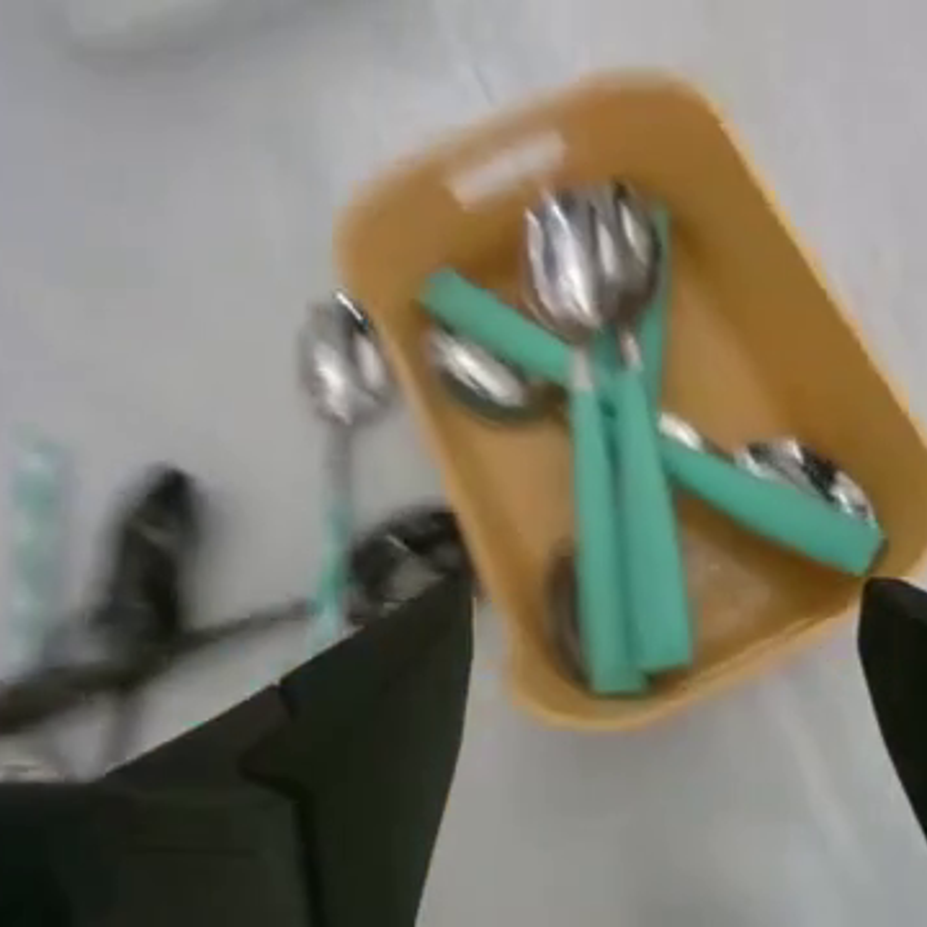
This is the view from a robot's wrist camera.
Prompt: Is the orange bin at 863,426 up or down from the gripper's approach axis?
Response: Down.

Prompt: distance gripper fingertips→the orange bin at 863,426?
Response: Roughly 183 mm.

